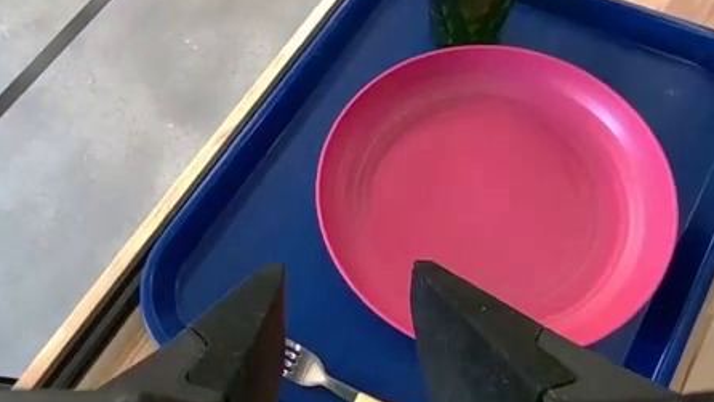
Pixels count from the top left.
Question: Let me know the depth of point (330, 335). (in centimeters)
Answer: approx. 38.9 centimeters

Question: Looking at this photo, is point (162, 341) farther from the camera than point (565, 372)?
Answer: yes

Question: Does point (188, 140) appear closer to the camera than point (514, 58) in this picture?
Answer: no

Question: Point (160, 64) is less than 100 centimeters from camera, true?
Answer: no

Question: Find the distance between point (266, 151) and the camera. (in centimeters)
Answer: approx. 45.6 centimeters

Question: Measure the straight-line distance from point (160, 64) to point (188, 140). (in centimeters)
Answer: approx. 31.5 centimeters

